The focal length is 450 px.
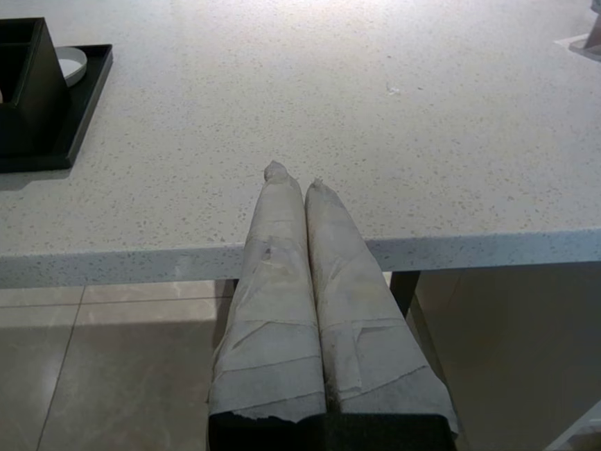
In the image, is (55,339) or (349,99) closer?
(349,99)

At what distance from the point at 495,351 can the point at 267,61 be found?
700 millimetres

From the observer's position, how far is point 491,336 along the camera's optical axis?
34.73 inches

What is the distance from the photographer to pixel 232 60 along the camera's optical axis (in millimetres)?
500

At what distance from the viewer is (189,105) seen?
0.43 m

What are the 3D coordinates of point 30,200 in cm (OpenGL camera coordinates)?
(-20.8, 1.9, -32.6)

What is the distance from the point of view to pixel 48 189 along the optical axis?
34.2 cm

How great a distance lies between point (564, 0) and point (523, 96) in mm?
322

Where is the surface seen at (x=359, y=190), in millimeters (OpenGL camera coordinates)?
(46, 28, -359)

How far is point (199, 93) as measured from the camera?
1.463 feet

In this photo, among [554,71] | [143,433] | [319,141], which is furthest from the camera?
[143,433]

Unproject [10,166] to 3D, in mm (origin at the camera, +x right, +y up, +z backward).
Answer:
(-251, 51, -364)

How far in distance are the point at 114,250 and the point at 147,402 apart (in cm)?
91.0

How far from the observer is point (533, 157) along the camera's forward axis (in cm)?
40.6

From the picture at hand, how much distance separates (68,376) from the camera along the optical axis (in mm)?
1100

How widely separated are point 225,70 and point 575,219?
36.0cm

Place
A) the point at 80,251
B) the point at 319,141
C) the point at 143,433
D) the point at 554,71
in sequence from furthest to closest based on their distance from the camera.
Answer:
the point at 143,433
the point at 554,71
the point at 319,141
the point at 80,251

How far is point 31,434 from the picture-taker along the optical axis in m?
1.00

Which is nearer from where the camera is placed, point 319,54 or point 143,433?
point 319,54

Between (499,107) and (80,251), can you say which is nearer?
(80,251)

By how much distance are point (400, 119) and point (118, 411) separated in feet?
3.27

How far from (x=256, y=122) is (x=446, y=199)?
0.18 meters

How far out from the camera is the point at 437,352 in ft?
3.63
